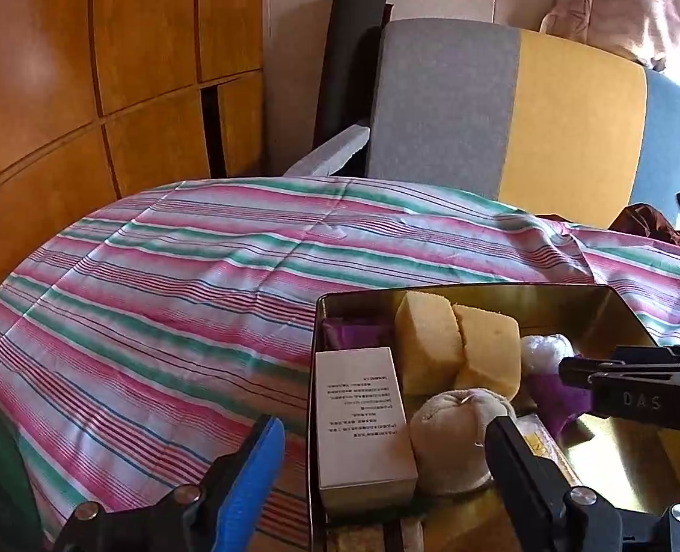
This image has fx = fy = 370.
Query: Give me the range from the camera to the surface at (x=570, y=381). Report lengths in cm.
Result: Approx. 19.0 cm.
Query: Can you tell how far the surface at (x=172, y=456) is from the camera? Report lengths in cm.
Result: Approx. 22.6 cm.
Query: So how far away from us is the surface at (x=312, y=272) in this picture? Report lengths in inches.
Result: Approx. 15.8 in.
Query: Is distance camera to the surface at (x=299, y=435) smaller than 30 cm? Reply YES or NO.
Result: YES.
